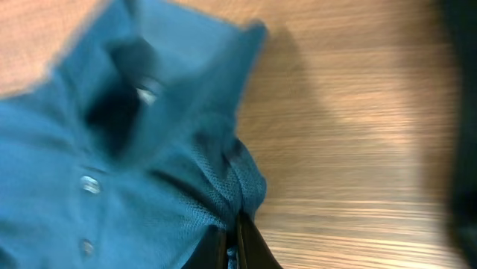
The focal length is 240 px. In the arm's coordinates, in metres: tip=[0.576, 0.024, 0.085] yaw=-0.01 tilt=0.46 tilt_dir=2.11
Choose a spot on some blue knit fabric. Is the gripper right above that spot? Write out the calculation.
Blue knit fabric: pixel (149, 149)
Spot straight below the gripper: (266, 176)
Error right in the picture ~ -0.090 m
Error up in the picture ~ 0.018 m
Picture right, in the arm's axes = (cos(yaw), sin(yaw)) = (cos(-0.01), sin(-0.01)) = (1.000, -0.010)
Picture up, in the arm's axes = (-sin(yaw), cos(yaw)) = (0.010, 1.000)
Move = error right * picture right + error up * picture up = -0.090 * (1.000, -0.010) + 0.018 * (0.010, 1.000) = (-0.090, 0.019) m
New position = tip + move = (0.576, 0.024) + (-0.090, 0.019) = (0.486, 0.043) m
Length of the move = sqrt((-0.090)**2 + 0.019**2) = 0.092 m
Lined up (within 0.02 m)? 0.092 >= 0.02, so no
